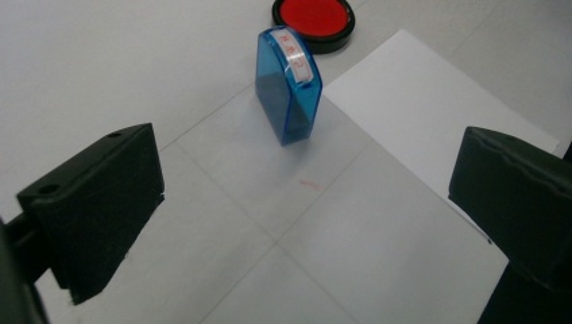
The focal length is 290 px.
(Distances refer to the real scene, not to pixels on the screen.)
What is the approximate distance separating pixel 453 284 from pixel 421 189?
57 millimetres

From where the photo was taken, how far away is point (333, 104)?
213 mm

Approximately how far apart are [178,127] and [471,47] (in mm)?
253

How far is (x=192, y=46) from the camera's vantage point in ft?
0.74

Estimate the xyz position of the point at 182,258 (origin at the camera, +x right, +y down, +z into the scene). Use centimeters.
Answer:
(-5.5, 5.2, 15.7)

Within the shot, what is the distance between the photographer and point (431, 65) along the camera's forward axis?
239 millimetres

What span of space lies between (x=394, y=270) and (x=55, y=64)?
0.26 metres

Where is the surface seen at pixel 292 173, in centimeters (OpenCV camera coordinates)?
(0.4, 0.7, 18.5)

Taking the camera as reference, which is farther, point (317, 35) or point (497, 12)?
point (497, 12)

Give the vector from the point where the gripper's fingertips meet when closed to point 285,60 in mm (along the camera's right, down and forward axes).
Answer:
(-5, -48, 44)

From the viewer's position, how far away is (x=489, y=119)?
21.9 cm

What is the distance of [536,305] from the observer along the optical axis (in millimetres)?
167

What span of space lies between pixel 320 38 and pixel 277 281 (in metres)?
0.18

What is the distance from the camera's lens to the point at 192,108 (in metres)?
0.20

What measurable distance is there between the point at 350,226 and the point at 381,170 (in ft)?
0.15

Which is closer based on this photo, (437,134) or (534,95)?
(437,134)

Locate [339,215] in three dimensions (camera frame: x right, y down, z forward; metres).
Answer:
(0.032, 0.032, 0.176)

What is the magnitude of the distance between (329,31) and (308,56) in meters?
0.09

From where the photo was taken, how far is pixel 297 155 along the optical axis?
0.628 feet

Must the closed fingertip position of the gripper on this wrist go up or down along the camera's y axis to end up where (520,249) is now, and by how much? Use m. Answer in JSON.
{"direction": "down", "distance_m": 0.025}

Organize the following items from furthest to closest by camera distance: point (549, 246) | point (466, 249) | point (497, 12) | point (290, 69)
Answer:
point (497, 12), point (466, 249), point (290, 69), point (549, 246)

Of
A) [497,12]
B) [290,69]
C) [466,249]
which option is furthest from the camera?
[497,12]

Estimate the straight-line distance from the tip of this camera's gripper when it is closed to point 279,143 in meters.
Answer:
0.09

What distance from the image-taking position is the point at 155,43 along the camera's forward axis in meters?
0.22

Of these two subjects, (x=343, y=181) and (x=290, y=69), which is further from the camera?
(x=343, y=181)

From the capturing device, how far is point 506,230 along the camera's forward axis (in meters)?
0.07

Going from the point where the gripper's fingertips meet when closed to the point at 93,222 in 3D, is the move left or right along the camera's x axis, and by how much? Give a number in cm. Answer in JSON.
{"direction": "left", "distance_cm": 4.6}
